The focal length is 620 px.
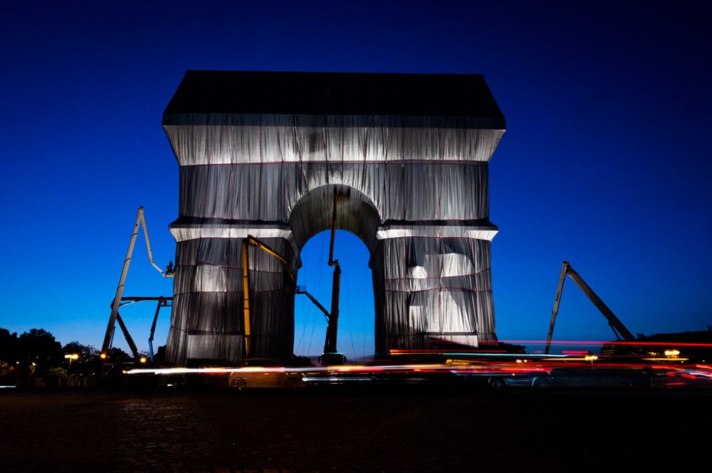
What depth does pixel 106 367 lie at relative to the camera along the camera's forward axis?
4253 cm

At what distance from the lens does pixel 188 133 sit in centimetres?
3684

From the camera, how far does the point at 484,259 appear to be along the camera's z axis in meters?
36.9

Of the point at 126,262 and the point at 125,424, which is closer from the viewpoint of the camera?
the point at 125,424

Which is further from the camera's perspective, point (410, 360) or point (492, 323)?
point (492, 323)

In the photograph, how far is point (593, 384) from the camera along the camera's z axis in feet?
75.6

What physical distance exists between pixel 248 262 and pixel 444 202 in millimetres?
12053

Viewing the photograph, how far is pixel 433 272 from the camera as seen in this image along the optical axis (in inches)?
1428

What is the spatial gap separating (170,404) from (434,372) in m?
10.1

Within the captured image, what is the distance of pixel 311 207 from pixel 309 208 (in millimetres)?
184

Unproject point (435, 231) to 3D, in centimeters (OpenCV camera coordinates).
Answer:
(469, -30, 3675)

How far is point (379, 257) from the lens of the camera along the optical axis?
38.6m

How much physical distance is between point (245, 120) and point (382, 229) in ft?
34.1

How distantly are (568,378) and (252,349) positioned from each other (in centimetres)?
1768

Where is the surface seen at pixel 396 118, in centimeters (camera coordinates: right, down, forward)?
(241, -702, 3716)

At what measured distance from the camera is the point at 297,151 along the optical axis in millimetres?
37531

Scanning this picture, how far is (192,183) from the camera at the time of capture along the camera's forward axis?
37.3 m

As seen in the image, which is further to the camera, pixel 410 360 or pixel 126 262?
pixel 126 262

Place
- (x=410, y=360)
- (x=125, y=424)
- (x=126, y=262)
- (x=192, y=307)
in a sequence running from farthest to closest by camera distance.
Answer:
(x=126, y=262) > (x=192, y=307) > (x=410, y=360) > (x=125, y=424)

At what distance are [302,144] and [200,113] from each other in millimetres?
6202

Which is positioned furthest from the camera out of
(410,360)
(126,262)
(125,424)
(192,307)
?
(126,262)

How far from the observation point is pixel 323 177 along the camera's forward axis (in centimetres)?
3778

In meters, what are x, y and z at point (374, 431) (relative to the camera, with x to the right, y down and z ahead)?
(0.30, 3.21, 10.28)
